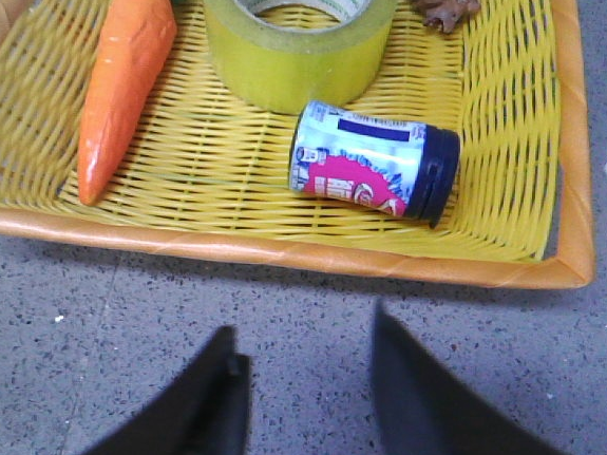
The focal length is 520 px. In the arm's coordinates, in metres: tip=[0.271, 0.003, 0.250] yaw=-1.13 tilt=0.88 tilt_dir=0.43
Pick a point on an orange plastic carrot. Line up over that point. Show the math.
Orange plastic carrot: pixel (124, 78)
Going straight down, the gripper lands at: (308, 441)
Error right in the image ≈ -0.097 m
Error up in the image ≈ 0.181 m
Image right, in the arm's axes = (cos(yaw), sin(yaw)) = (cos(-1.13), sin(-1.13)) = (0.427, -0.904)
Image up, in the arm's axes = (-sin(yaw), cos(yaw)) = (0.904, 0.427)
Move = error right · image right + error up · image up = -0.097 · (0.427, -0.904) + 0.181 · (0.904, 0.427) = (0.122, 0.165) m
Target = tip + move = (0.271, 0.003) + (0.122, 0.165) = (0.393, 0.168) m
Distance to move = √(0.122² + 0.165²) = 0.205 m
Lined up already (within 0.02 m)? 0.205 ≥ 0.02, so no
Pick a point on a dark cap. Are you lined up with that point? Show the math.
Dark cap: pixel (434, 175)
Going straight down, the gripper lands at: (308, 441)
Error right in the image ≈ 0.061 m
Error up in the image ≈ 0.106 m
Image right, in the arm's axes = (cos(yaw), sin(yaw)) = (cos(-1.13), sin(-1.13)) = (0.427, -0.904)
Image up, in the arm's axes = (-sin(yaw), cos(yaw)) = (0.904, 0.427)
Move = error right · image right + error up · image up = 0.061 · (0.427, -0.904) + 0.106 · (0.904, 0.427) = (0.122, -0.010) m
Target = tip + move = (0.271, 0.003) + (0.122, -0.010) = (0.393, -0.007) m
Distance to move = √(0.122² + (-0.010)²) = 0.122 m
Lined up (within 0.02 m)? 0.122 ≥ 0.02, so no
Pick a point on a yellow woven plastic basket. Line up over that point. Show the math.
Yellow woven plastic basket: pixel (512, 136)
Going straight down, the gripper lands at: (308, 441)
Error right in the image ≈ 0.108 m
Error up in the image ≈ 0.138 m
Image right, in the arm's axes = (cos(yaw), sin(yaw)) = (cos(-1.13), sin(-1.13)) = (0.427, -0.904)
Image up, in the arm's axes = (-sin(yaw), cos(yaw)) = (0.904, 0.427)
Move = error right · image right + error up · image up = 0.108 · (0.427, -0.904) + 0.138 · (0.904, 0.427) = (0.171, -0.039) m
Target = tip + move = (0.271, 0.003) + (0.171, -0.039) = (0.442, -0.036) m
Distance to move = √(0.171² + (-0.039)²) = 0.175 m
Lined up already (within 0.02 m)? 0.175 ≥ 0.02, so no
